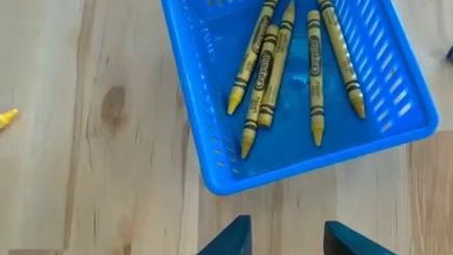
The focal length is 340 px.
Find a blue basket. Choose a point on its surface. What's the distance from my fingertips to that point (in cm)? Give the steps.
Where the fingertips would meet: at (296, 232), depth ~ 10.9 cm
Blue basket: at (288, 90), depth ~ 22.4 cm
Ahead = object depth - fingertip depth = 22.4 - 10.9 = 11.5 cm
Right of the fingertips ~ 0.6 cm
Down from the fingertips ~ -7.4 cm
Distance = sqrt(ahead**2 + right**2 + down**2) = sqrt(11.5**2 + 0.6**2 + (-7.4)**2) = 13.7 cm
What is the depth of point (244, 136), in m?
0.213
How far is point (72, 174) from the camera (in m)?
0.234
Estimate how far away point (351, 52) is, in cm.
22.0
